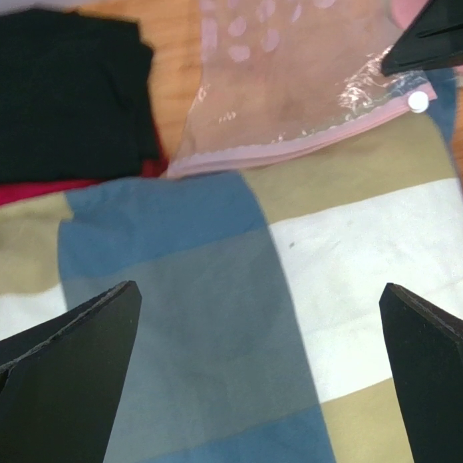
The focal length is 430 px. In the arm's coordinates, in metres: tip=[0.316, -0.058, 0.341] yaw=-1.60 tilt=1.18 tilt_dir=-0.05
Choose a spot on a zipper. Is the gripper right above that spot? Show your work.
Zipper: at (290, 147)
Spot straight below the gripper: (248, 337)
Offset right in the image ≈ 0.039 m
Offset up in the image ≈ 0.190 m
Image right, in the arm's axes = (cos(yaw), sin(yaw)) = (cos(-1.60), sin(-1.60)) = (-0.029, -1.000)
Image up, in the arm's axes = (-sin(yaw), cos(yaw)) = (1.000, -0.029)
Move = offset right × image right + offset up × image up = 0.039 × (-0.029, -1.000) + 0.190 × (1.000, -0.029) = (0.189, -0.045) m
Target = tip + move = (0.316, -0.058) + (0.189, -0.045) = (0.505, -0.103) m
Length of the move = √(0.189² + (-0.045)²) = 0.194 m
Lined up (within 0.02 m)? 0.194 ≥ 0.02, so no
